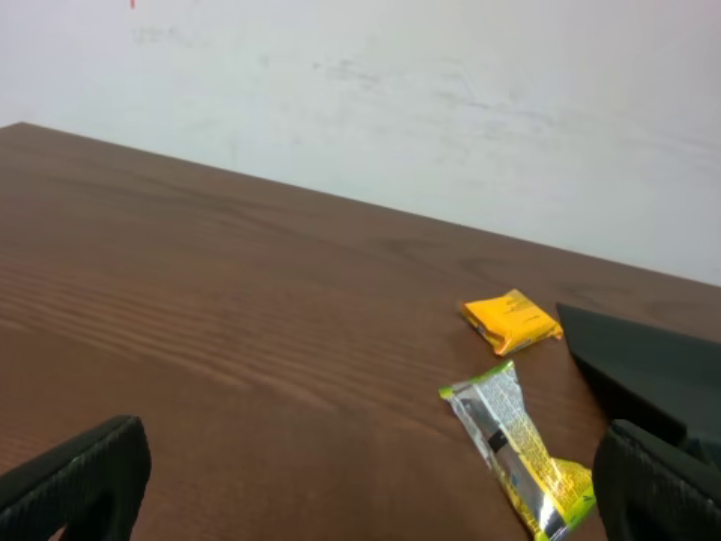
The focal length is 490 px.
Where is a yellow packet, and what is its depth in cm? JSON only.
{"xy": [506, 317], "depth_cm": 41.0}
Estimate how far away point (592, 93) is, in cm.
55.1
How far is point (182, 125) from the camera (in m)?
0.653
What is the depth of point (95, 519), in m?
0.082
